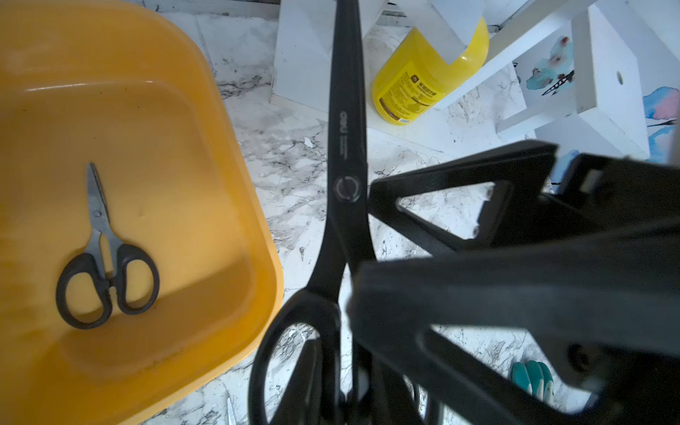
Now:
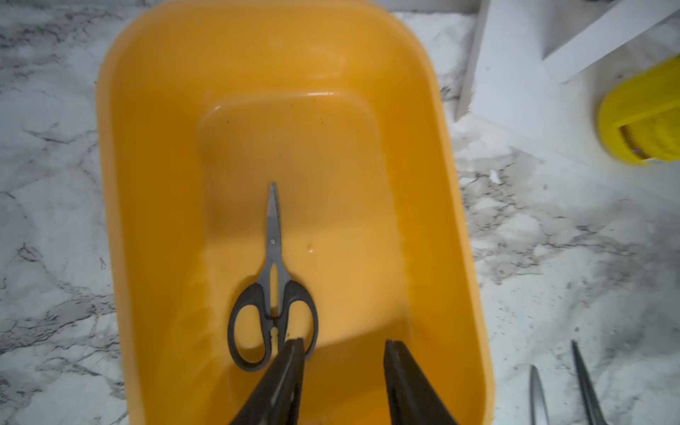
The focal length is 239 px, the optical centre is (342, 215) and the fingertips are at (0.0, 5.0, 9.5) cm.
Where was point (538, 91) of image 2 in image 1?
[326, 76]
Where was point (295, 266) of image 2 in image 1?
[127, 232]
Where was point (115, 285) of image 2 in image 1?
out of view
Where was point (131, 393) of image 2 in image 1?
out of view
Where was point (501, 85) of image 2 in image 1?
[297, 73]
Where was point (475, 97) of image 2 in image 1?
[276, 82]
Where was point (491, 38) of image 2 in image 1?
[283, 37]
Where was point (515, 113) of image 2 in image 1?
[311, 94]
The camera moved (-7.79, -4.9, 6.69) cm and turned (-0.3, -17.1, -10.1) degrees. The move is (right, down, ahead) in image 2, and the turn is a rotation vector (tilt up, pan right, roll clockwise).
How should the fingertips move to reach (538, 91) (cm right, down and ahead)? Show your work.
In image 1: (326, 76)
Lens distortion: small
Without the rotation = (326, 76) rotated by (0.3, 17.1, 10.1) degrees = (424, 74)
Shift in x = 424 - 538 = -114 px
Pixels from centre = 424 - 342 = 82 px
Depth = (focal length * move right - pixels from centre * move ahead) / shift = (239 * (-7.79) - 82 * 6.69) / (-114) = (-1861.81 - 548.58) / (-114) = -2410.39 / (-114) = 21.1 cm
Right of the camera ~ 17.4 cm
Down from the camera ~ -10.3 cm
Offset = (right, down, depth) - fingertips = (17.4, -10.3, 21.1) - (0.0, 5.0, 9.5) = (17.4, -15.3, 11.6) cm
Between the fingers? no
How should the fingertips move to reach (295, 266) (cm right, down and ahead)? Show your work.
In image 1: (127, 232)
Lens distortion: small
Without the rotation = (127, 232) rotated by (0.3, 17.1, 10.1) degrees = (231, 202)
Shift in x = 231 - 295 = -64 px
Pixels from centre = 231 - 342 = -111 px
Depth = (focal length * move right - pixels from centre * move ahead) / shift = (239 * (-7.79) - (-111) * 6.69) / (-64) = (-1861.81 - (-742.59)) / (-64) = -1119.22 / (-64) = 17.5 cm
Right of the camera ~ -3.4 cm
Down from the camera ~ 3.5 cm
Offset = (right, down, depth) - fingertips = (-3.4, 3.5, 17.5) - (0.0, 5.0, 9.5) = (-3.4, -1.5, 8.0) cm
Between the fingers? no
